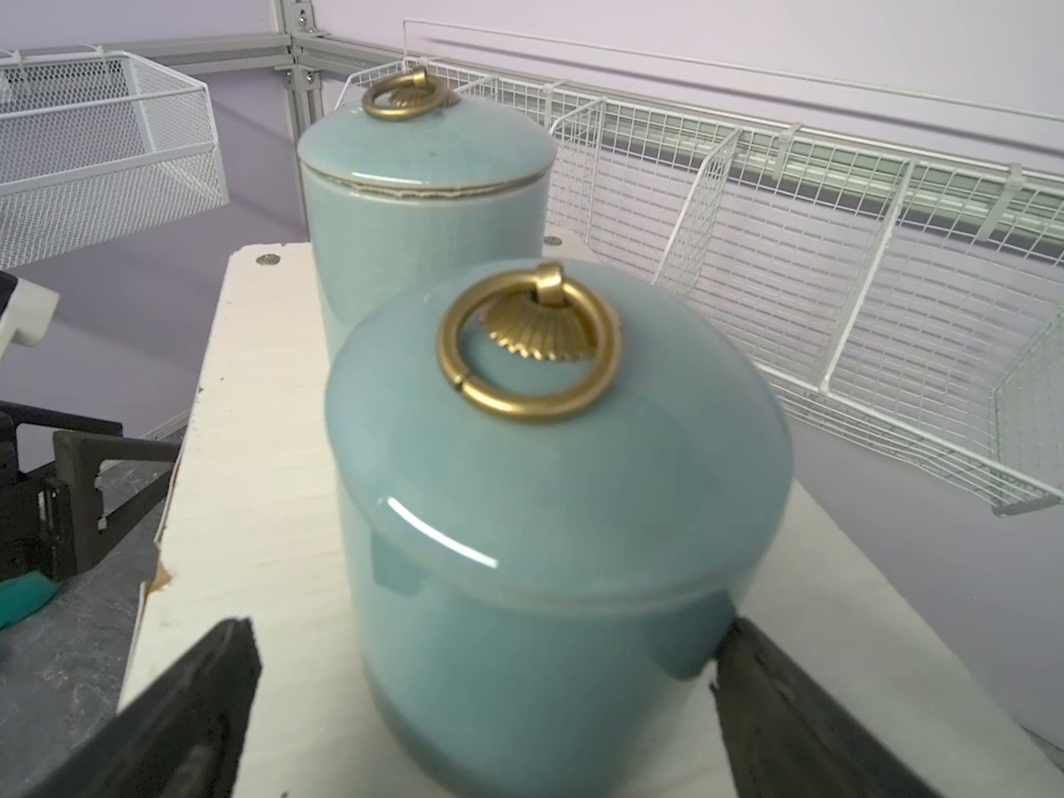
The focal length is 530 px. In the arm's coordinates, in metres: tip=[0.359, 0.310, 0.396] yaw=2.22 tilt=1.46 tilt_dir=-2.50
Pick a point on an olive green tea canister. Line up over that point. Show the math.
Olive green tea canister: at (423, 168)
Going straight down, the gripper lands at: (475, 746)
Offset right in the picture ~ -0.018 m
Offset up in the picture ~ 0.090 m
Picture right, in the arm's axes = (cos(yaw), sin(yaw)) = (cos(2.22), sin(2.22)) = (-0.605, 0.797)
Picture up, in the arm's axes = (-sin(yaw), cos(yaw)) = (-0.797, -0.605)
Move = offset right * picture right + offset up * picture up = -0.018 * (-0.605, 0.797) + 0.090 * (-0.797, -0.605) = (-0.061, -0.069) m
Goal = tip + move = (0.359, 0.310) + (-0.061, -0.069) = (0.298, 0.241) m
Length of the move = sqrt((-0.061)**2 + (-0.069)**2) = 0.092 m
Lined up to begin with (within 0.02 m)? 0.092 >= 0.02, so no
